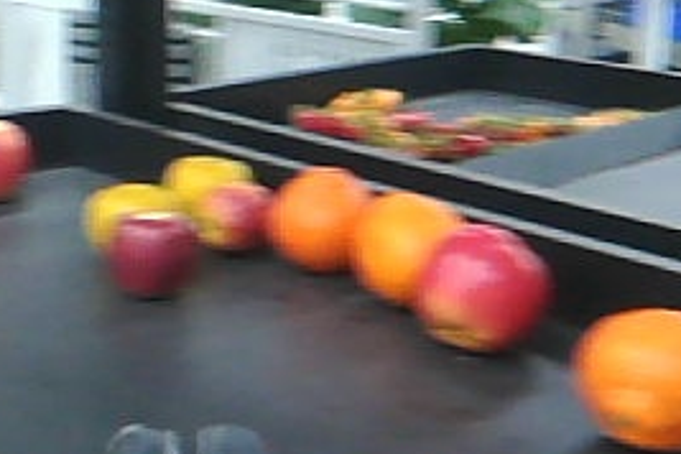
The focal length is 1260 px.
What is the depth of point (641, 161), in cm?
156.6
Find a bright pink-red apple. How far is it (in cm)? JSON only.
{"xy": [483, 297], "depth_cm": 93.1}
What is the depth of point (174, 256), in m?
1.04
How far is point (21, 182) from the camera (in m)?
1.42
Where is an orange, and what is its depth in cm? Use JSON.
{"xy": [659, 376], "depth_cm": 77.6}
